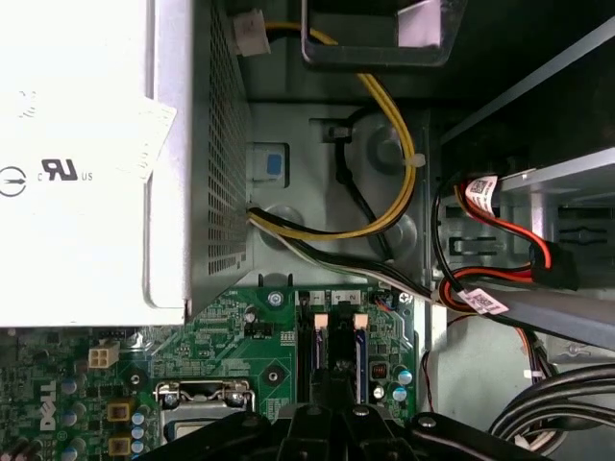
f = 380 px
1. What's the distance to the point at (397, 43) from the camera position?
0.081 m
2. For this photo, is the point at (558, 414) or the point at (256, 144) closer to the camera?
the point at (558, 414)
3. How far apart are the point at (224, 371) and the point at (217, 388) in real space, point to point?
0.010 m
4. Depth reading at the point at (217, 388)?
0.208 m
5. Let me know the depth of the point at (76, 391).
0.204 m
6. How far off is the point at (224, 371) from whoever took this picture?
0.210 m
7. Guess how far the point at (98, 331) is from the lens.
0.205 m
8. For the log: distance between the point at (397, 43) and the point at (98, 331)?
0.203 m
